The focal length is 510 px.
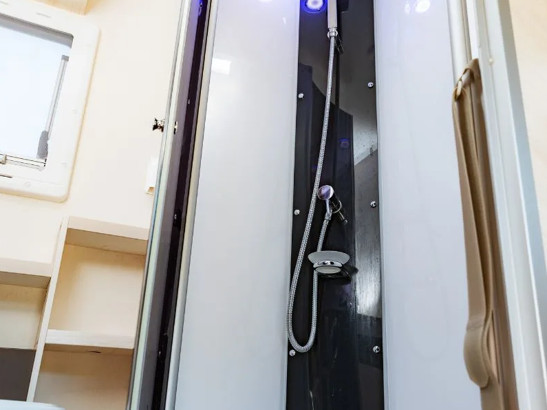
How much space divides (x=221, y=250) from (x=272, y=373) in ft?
1.18

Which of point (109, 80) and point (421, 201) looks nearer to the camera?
point (421, 201)

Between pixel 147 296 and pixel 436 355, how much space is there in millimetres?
647

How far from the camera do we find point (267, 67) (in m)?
1.68

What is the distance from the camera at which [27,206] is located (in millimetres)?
1702

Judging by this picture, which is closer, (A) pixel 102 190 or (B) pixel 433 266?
(B) pixel 433 266

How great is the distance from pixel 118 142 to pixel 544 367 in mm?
1633

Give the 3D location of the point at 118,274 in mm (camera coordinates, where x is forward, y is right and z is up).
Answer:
(1767, -518, -234)

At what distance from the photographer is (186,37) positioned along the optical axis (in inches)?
47.5

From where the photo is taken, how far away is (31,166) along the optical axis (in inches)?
69.4

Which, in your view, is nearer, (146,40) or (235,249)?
(235,249)

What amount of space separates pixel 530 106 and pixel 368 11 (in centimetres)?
115

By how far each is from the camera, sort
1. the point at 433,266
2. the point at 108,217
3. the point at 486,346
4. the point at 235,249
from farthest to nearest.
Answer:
the point at 108,217 > the point at 235,249 > the point at 433,266 > the point at 486,346

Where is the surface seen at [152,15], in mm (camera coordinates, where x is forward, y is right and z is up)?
(2087, -479, 754)

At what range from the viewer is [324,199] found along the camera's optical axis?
4.69 feet

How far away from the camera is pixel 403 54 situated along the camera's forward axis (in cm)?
149

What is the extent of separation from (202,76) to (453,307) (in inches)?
31.3

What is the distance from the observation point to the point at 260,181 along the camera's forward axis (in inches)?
60.9

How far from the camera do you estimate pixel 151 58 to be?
6.64ft

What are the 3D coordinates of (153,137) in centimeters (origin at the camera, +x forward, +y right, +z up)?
(193, -44, 25)

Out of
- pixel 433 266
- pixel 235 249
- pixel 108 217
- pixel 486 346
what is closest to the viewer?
pixel 486 346

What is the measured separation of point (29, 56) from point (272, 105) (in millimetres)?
946

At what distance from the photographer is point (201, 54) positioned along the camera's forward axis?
1262mm
